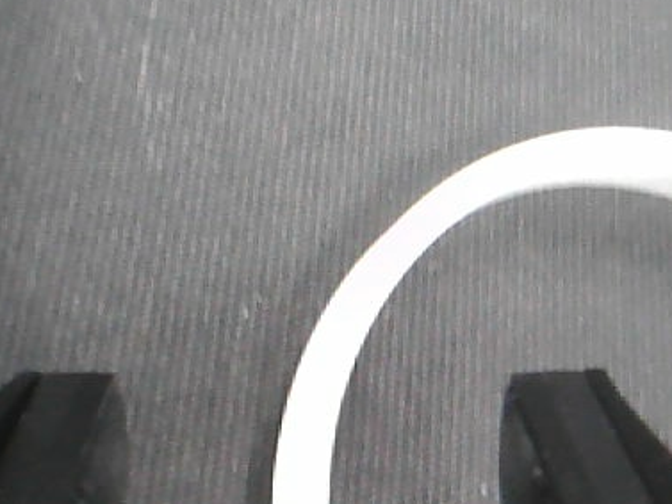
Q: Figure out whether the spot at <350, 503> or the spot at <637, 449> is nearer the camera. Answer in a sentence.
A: Weighing the spot at <637, 449> against the spot at <350, 503> for camera distance, the nearer is the spot at <637, 449>.
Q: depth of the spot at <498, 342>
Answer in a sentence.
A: The spot at <498, 342> lies at roughly 0.198 meters from the camera.
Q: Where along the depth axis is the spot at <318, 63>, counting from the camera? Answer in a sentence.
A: The distance from the camera to the spot at <318, 63> is 0.203 meters.
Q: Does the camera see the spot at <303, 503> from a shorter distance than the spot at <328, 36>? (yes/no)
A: yes
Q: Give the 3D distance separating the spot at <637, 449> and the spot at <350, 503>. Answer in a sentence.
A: Between the spot at <637, 449> and the spot at <350, 503>, the distance is 0.098 meters.
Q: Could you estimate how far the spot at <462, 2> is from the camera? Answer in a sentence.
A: From the viewpoint of this photo, the spot at <462, 2> is 0.217 meters away.
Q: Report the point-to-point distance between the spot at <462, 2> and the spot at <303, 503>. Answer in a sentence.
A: Going straight from the spot at <462, 2> to the spot at <303, 503> covers 0.123 meters.
